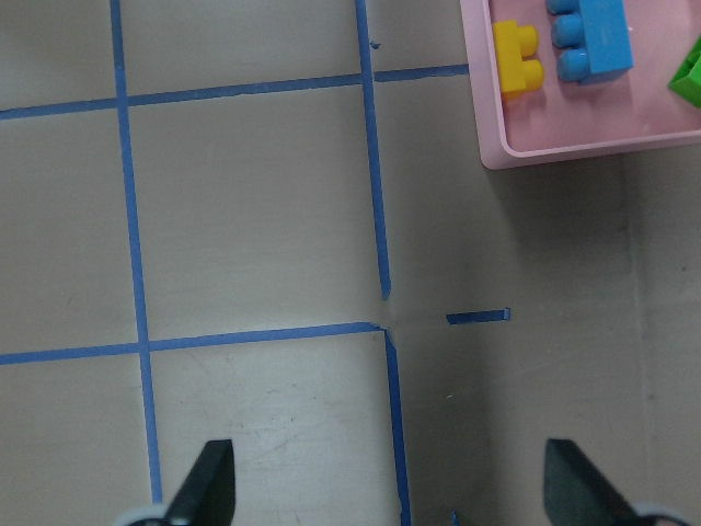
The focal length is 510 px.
**Sideways adjustment for the yellow block (cm)? Leave out the unit. Positive means left.**
-13.5

**Measure how far the yellow block sits above or below the gripper's centerline in the wrist view. Use cm. Leave out the unit. Positive means down.**
-19.2

**Tell me whether the jaws would still fall short of the yellow block once pushed 73 centimetres along their axis.**
No

